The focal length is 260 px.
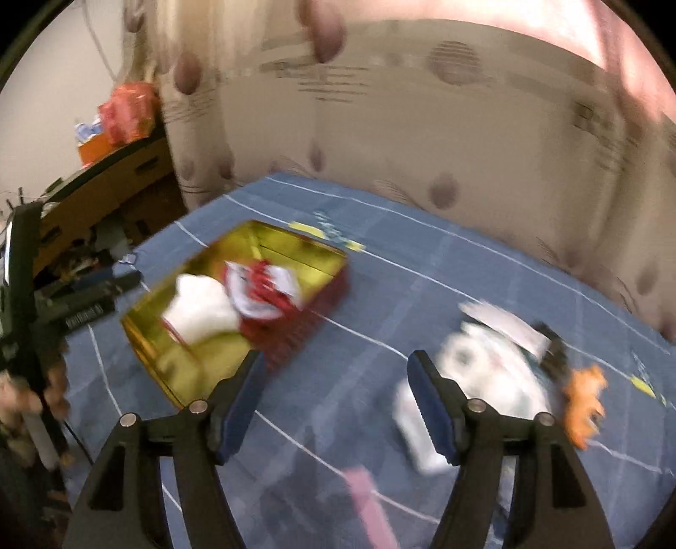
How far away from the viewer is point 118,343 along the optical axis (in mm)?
249

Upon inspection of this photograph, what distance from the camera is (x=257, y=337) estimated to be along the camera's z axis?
0.254 m

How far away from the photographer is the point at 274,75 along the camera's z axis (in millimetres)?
415

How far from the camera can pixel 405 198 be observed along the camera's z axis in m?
0.459

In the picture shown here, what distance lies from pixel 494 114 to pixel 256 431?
0.480 meters

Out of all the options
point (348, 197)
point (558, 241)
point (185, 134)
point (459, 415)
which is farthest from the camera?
point (185, 134)

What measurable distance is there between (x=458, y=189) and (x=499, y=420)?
412 mm

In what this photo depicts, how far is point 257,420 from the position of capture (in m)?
0.198

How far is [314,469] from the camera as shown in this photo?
166 mm

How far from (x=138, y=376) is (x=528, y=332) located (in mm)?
418

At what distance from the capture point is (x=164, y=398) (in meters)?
0.204

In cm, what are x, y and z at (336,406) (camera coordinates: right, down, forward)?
(0.0, 10.3, 20.7)

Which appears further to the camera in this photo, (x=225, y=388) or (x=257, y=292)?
(x=257, y=292)

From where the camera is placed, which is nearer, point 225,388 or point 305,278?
point 225,388

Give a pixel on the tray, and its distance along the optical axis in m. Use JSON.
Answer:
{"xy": [148, 341], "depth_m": 0.255}

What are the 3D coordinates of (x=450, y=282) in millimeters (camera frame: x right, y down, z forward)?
(147, -5, 314)

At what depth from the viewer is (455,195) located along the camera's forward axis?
39.4cm
